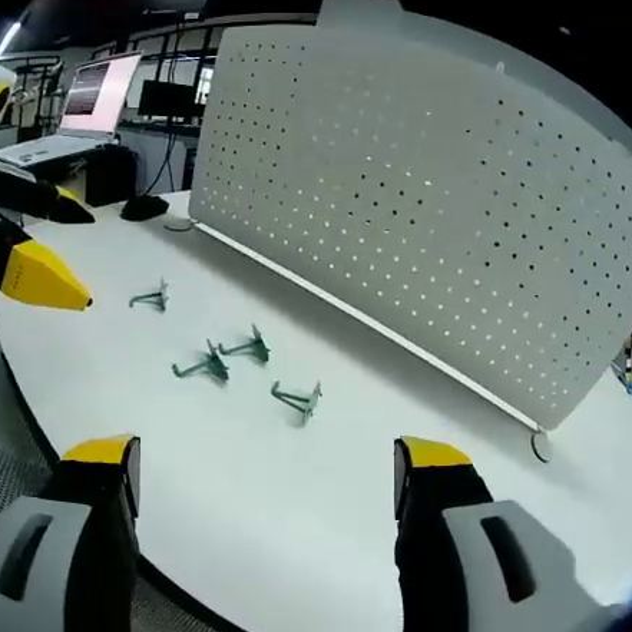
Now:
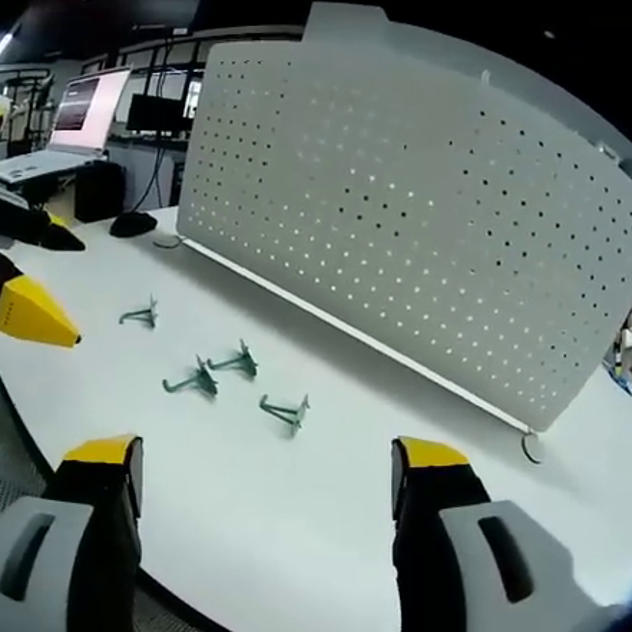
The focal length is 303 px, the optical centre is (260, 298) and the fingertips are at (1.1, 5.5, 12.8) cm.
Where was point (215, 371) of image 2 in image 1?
[227, 357]
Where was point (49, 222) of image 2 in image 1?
[57, 195]
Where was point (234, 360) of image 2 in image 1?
[246, 345]
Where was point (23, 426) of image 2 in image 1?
[29, 411]
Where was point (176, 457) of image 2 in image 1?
[185, 444]
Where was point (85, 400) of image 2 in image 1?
[93, 384]
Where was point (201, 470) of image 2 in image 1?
[209, 458]
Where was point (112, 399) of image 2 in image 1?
[120, 383]
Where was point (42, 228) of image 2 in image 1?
[50, 201]
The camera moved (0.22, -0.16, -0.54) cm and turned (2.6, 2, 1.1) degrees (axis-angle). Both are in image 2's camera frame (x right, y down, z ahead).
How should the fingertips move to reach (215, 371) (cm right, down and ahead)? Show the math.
Same point in image 1: (227, 357)
Lens distortion: small
Corrected for the turn = (227, 357) rotated by (-2.6, -2, -1.1) degrees = (217, 372)
Parallax in x = 217 - 215 = 2 px, too small to triangulate
Estimated depth ≈ 29.7 cm
Right of the camera ≈ -4.5 cm
Down from the camera ≈ 7.4 cm
Offset = (right, down, depth) - fingertips = (-4.5, 7.4, 29.7) - (1.1, 5.5, 12.8) = (-5.6, 1.9, 16.9) cm
If I closed now, would that point be between the fingertips? no
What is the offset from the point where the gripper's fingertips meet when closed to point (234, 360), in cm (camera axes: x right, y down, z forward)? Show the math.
Same point in image 1: (246, 345)
Lens distortion: small
Corrected for the turn = (246, 345) rotated by (-2.6, -2, -1.1) degrees = (236, 360)
Parallax in x = 236 - 234 = 2 px, too small to triangulate
Estimated depth ≈ 31.0 cm
Right of the camera ≈ -2.7 cm
Down from the camera ≈ 6.5 cm
Offset = (right, down, depth) - fingertips = (-2.7, 6.5, 31.0) - (1.1, 5.5, 12.8) = (-3.8, 1.0, 18.2) cm
If I closed now, would that point be between the fingertips? no
